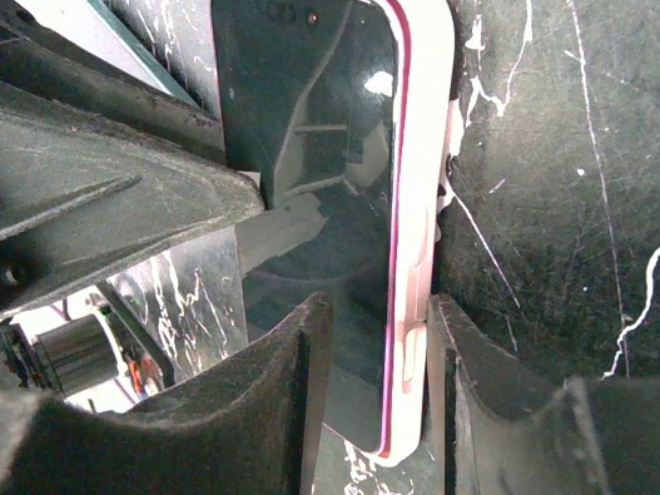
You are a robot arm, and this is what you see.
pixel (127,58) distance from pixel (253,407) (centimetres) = 22.1
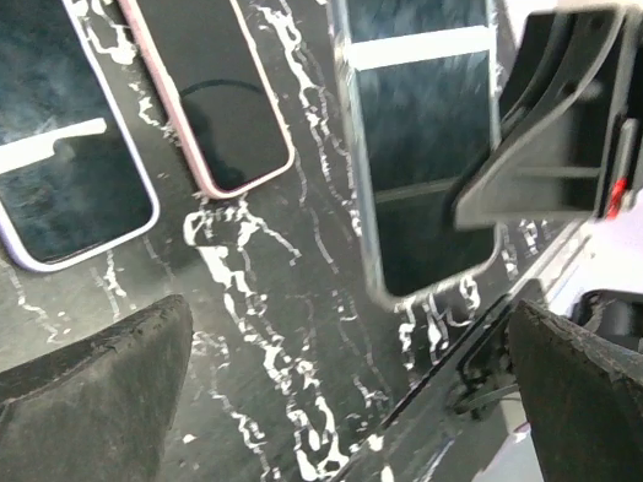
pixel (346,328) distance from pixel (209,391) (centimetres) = 12.4
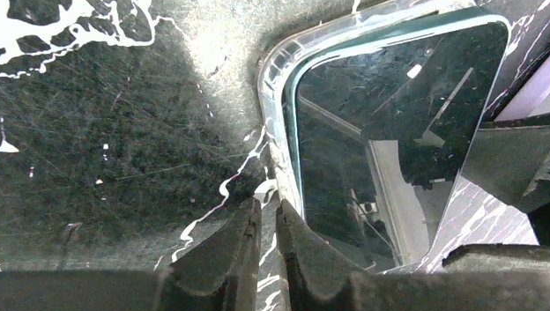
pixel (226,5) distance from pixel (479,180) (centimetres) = 15.1
